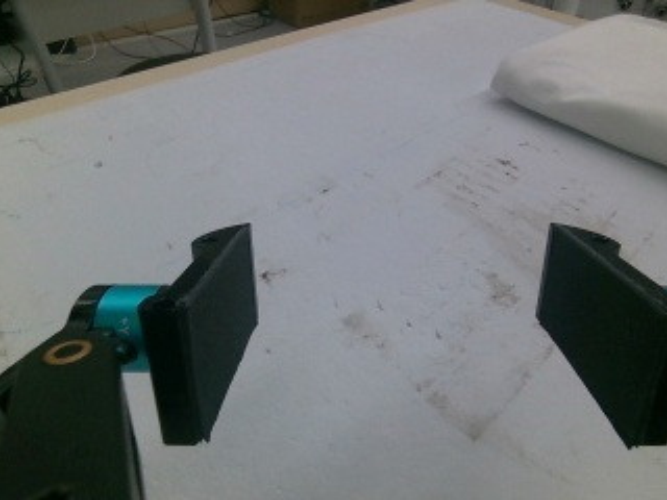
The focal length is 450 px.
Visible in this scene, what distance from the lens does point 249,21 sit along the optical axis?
2404 mm

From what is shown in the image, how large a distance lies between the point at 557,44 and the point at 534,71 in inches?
1.89

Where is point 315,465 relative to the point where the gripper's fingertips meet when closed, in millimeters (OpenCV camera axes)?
(-22, 74, 49)

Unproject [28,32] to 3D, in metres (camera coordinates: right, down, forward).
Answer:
(-0.956, -0.684, 1.466)

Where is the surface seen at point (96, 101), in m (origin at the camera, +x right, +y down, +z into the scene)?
(-0.185, -0.117, 0.364)

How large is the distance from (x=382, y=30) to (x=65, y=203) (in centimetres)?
36.5

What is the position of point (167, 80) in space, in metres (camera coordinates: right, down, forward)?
(-0.140, -0.144, 0.390)

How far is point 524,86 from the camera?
338mm

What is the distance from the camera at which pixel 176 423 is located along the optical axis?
78mm

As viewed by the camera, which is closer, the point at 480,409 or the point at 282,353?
the point at 480,409

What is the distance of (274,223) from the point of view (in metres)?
0.26

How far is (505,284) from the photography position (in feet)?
0.72

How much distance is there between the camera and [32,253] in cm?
24.2

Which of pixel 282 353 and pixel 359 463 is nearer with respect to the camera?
pixel 359 463

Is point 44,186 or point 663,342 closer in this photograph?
point 663,342

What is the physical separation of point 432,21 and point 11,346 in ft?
1.64

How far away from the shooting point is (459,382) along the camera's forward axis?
0.18 metres

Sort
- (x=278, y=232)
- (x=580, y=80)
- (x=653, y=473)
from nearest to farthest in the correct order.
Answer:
1. (x=653, y=473)
2. (x=278, y=232)
3. (x=580, y=80)

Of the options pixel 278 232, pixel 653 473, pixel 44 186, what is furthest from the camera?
pixel 44 186

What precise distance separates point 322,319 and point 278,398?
0.04 metres

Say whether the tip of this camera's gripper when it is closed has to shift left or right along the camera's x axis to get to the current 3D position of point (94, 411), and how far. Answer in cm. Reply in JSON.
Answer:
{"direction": "left", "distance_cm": 4.5}

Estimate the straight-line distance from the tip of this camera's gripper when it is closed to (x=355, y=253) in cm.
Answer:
12.6

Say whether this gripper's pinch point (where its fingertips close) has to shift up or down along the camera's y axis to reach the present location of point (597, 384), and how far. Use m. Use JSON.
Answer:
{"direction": "down", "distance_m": 0.024}

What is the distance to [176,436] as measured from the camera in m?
0.08

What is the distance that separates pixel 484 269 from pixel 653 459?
4.07 inches

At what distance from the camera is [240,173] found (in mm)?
291

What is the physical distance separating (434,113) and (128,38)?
230.9 cm
